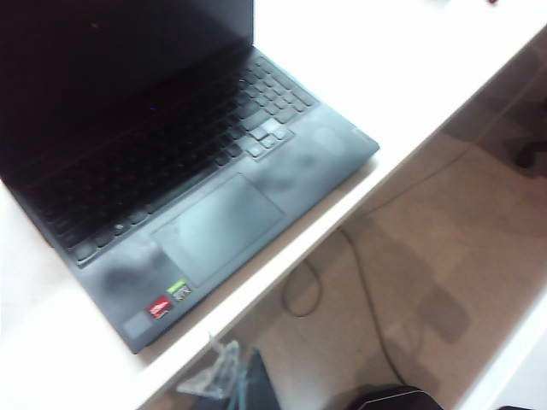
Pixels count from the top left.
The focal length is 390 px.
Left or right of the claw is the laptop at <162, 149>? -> left
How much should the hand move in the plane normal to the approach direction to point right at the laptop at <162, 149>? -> left by 13.0cm and down by 8.1cm
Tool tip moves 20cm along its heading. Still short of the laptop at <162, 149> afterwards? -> yes
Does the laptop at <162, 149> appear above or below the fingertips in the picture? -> above
